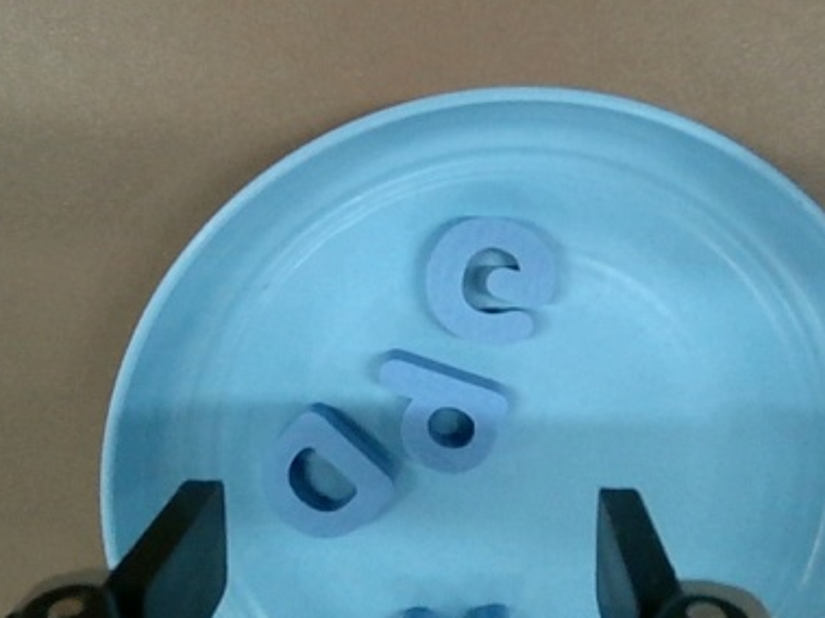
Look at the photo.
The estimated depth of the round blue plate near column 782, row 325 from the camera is 213 mm.
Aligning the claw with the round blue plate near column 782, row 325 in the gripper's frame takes 91 mm to the right and 32 mm up.
